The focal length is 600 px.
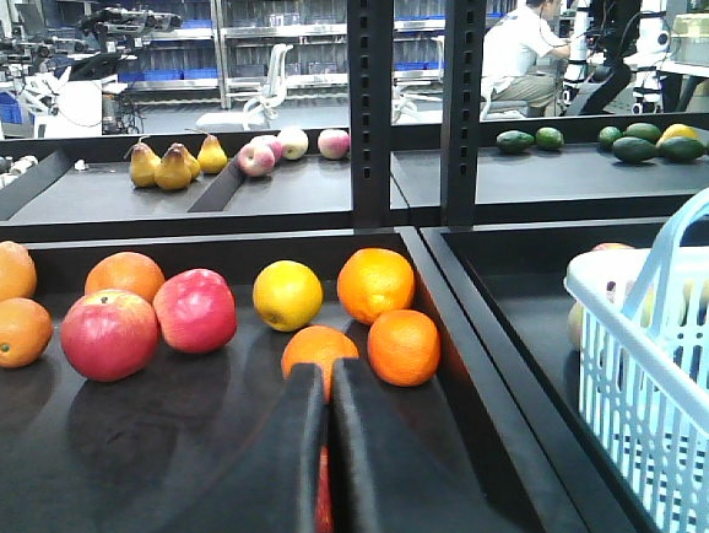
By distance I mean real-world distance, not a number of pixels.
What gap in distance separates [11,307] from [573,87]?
2634 mm

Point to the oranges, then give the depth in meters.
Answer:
(375, 285), 0.695 meters

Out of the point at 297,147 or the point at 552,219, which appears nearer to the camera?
the point at 552,219

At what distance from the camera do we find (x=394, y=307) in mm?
701

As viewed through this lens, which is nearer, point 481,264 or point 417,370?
point 417,370

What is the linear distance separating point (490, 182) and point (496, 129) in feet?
1.162

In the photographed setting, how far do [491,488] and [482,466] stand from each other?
0.023 m

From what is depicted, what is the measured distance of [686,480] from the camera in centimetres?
38.4

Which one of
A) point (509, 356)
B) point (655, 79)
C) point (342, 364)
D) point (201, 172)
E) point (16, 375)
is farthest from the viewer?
point (655, 79)

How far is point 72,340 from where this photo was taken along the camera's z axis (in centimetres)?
59.2

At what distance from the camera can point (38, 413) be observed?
1.906ft

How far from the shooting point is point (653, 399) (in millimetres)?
417

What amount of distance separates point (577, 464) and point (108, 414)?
0.415 m

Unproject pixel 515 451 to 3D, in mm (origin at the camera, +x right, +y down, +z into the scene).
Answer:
(110, 126, 428)

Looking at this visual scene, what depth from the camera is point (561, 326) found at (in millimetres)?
734

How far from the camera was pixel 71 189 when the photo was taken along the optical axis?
4.367 ft

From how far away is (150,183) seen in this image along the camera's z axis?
133.4 cm

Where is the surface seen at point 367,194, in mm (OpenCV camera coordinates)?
(18, -101, 855)
